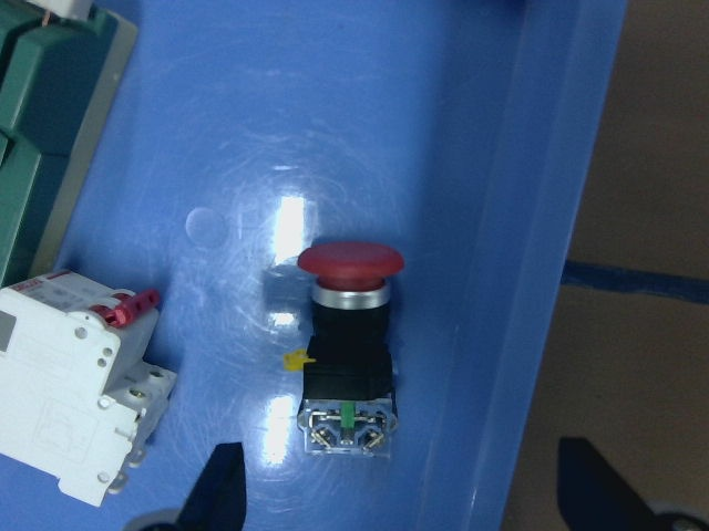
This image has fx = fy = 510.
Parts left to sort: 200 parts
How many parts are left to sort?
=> 200 parts
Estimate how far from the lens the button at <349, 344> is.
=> It's 18 cm away.
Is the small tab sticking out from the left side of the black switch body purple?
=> No, that small tab is yellow.
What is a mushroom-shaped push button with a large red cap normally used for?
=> Emergency stopping of a machine
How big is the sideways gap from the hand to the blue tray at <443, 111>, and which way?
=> Roughly 2 cm right.
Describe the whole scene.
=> A blue tray holds several electrical-looking parts, including a black switch with a red mushroom cap near the middle and a white component with a red lever at the left. A green object is partly visible in the upper left. Dark gripper fingertips show along the bottom edge, and a brown surface with a dark blue strip lies to the right of the tray.
